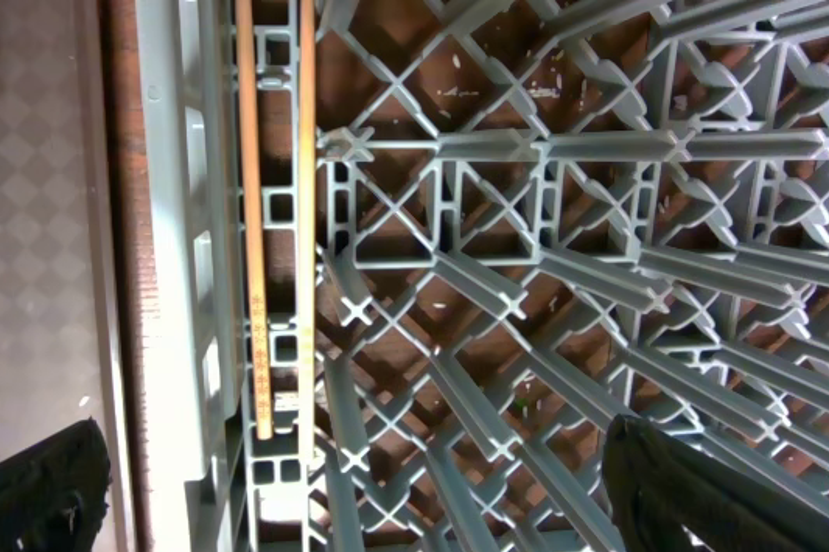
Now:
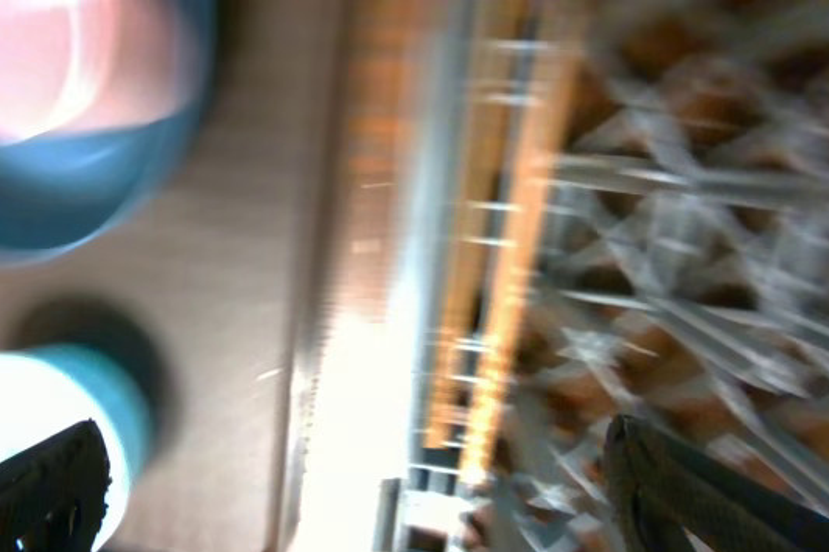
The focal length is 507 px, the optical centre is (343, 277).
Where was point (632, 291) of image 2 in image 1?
[422, 253]
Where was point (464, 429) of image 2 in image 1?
[294, 413]
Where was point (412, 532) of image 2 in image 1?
[265, 527]
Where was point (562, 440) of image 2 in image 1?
[387, 403]
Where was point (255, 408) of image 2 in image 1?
hidden
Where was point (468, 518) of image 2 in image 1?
[320, 496]
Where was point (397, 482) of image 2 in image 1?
[206, 487]
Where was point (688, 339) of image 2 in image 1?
[461, 289]
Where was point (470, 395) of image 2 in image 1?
[293, 379]
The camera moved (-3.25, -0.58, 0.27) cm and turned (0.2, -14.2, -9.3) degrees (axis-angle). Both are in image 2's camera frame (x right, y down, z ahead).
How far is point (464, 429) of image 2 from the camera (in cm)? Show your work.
In image 1: (294, 413)
Lens distortion: small
With the camera's turn undone = (294, 413) rotated by (-0.2, 14.2, 9.3) degrees = (398, 416)
Disparity in x = 398 - 464 = -66 px
Pixels from centre = 398 - 343 = 55 px
Depth = (focal length × move right - pixels from centre × move ahead) / disparity = (507 × (-3.25) - 55 × 0.27) / (-66) = (-1647.75 - 14.85) / (-66) = -1662.6 / (-66) = 25.2 cm
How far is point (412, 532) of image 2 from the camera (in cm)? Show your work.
In image 1: (265, 527)
Lens distortion: small
With the camera's turn undone = (265, 527) rotated by (-0.2, 14.2, 9.3) degrees = (352, 519)
Disparity in x = 352 - 412 = -60 px
Pixels from centre = 352 - 343 = 9 px
Depth = (focal length × move right - pixels from centre × move ahead) / disparity = (507 × (-3.25) - 9 × 0.27) / (-60) = (-1647.75 - 2.43) / (-60) = -1650.18 / (-60) = 27.5 cm
